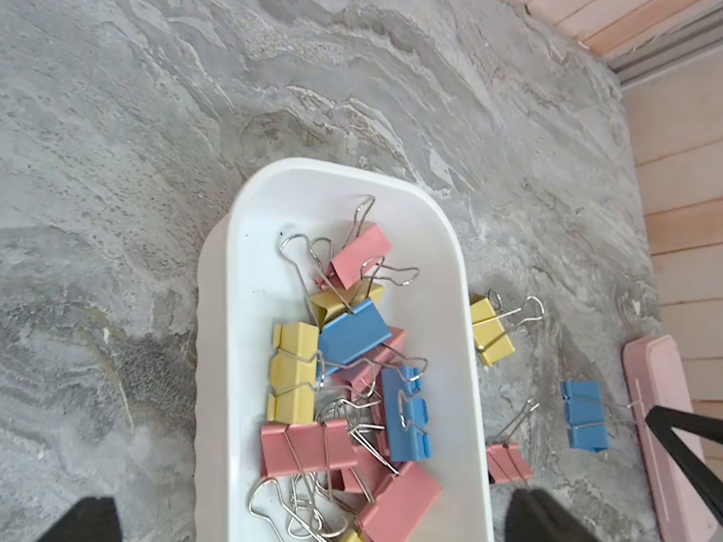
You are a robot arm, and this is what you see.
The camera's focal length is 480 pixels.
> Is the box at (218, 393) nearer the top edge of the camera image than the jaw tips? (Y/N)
Y
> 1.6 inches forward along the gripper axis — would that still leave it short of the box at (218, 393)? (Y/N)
Y
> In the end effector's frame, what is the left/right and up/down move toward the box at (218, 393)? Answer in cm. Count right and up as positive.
(-4.1, -6.2)
